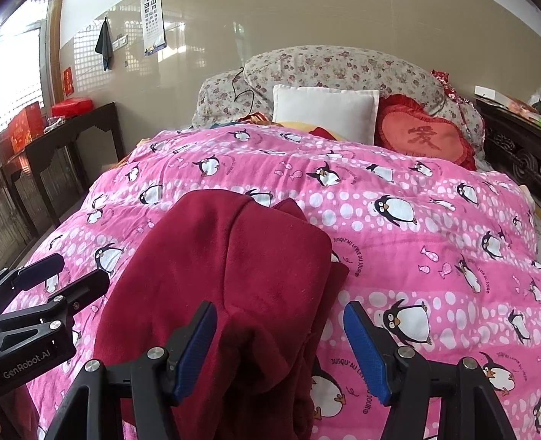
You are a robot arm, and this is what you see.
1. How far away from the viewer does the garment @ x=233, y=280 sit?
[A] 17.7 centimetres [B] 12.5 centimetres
A
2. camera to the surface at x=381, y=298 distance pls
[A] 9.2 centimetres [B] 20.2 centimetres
B
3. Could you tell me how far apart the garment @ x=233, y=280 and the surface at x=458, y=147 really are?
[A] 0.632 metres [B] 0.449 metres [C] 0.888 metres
C
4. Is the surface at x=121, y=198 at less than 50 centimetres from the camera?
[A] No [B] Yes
B
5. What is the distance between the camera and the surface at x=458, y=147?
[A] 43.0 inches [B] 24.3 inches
B
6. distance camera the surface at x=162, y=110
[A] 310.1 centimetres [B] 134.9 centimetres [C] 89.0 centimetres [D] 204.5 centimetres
B
